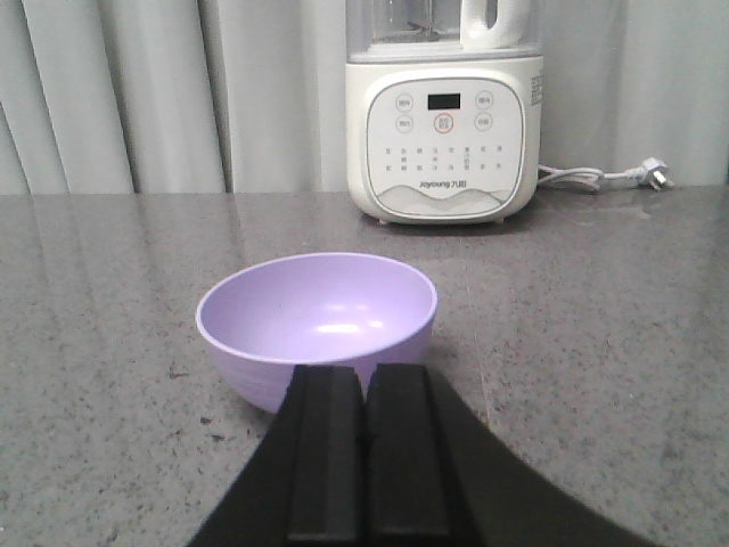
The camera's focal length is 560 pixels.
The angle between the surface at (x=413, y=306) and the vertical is 25 degrees.
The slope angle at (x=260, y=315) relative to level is 57 degrees.
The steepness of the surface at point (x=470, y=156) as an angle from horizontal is 86 degrees.
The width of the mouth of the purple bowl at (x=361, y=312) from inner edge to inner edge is 0.127 meters.
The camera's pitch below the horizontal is 23 degrees.
